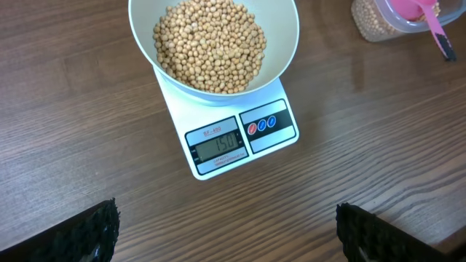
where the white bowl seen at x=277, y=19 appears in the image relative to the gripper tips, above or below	above
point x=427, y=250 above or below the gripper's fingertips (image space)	below
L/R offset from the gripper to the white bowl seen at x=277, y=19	right by 0.051 metres
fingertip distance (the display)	0.201 metres
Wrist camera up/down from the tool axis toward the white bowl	up
